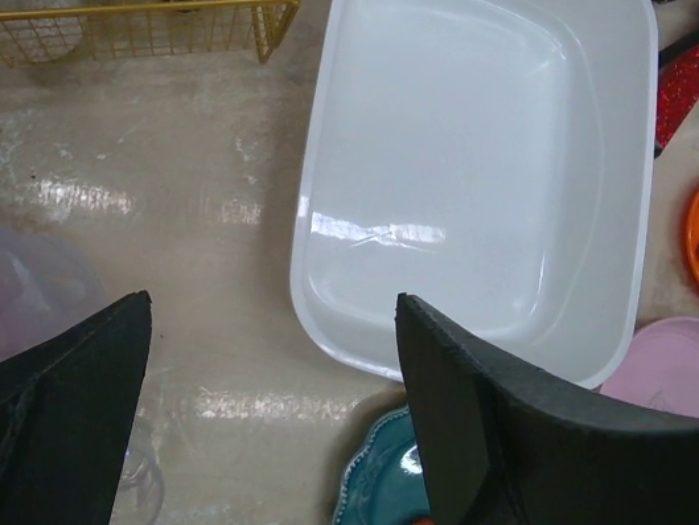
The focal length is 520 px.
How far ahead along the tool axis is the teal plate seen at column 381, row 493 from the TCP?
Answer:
Roughly 26 millimetres
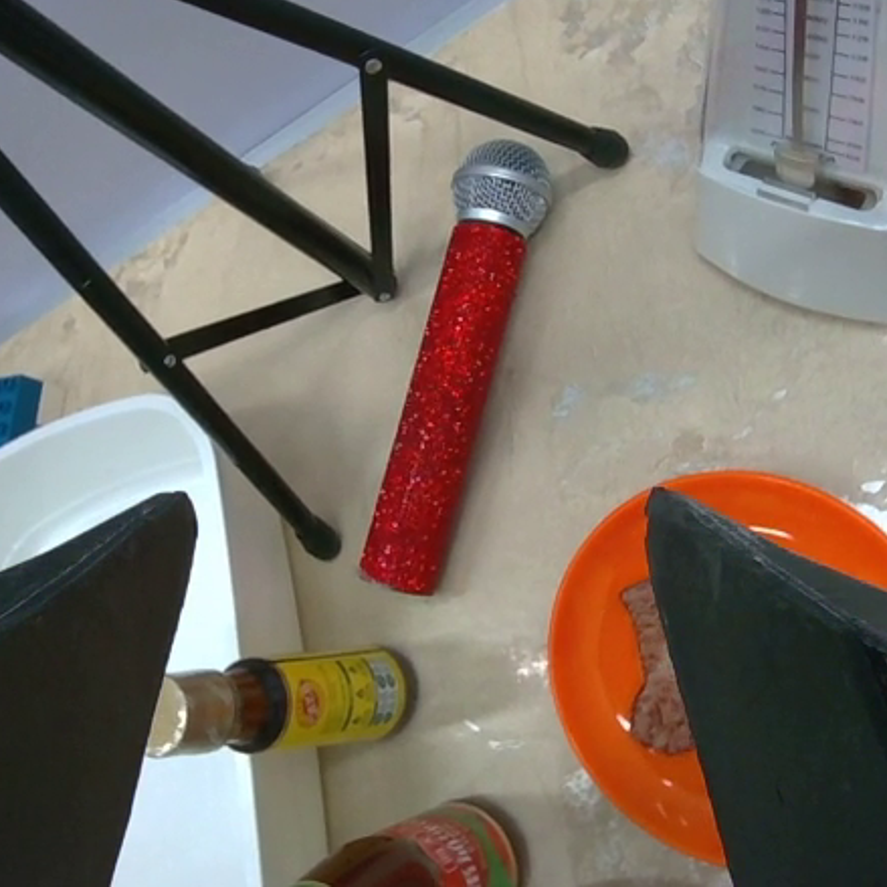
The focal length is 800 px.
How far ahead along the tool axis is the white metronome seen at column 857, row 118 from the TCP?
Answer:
Roughly 157 millimetres
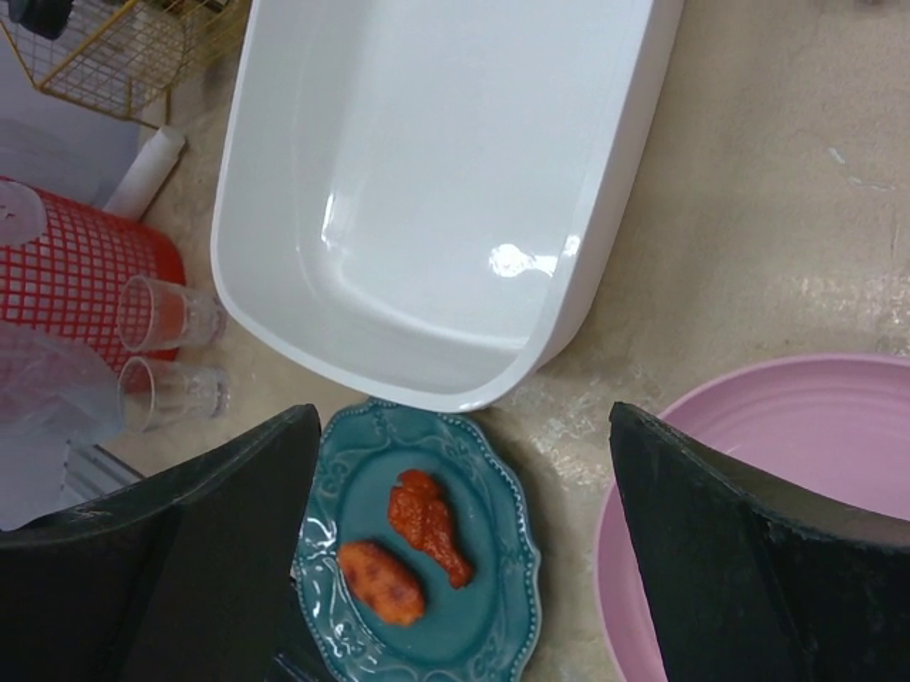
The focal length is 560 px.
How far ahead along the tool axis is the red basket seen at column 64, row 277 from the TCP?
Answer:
Roughly 250 millimetres
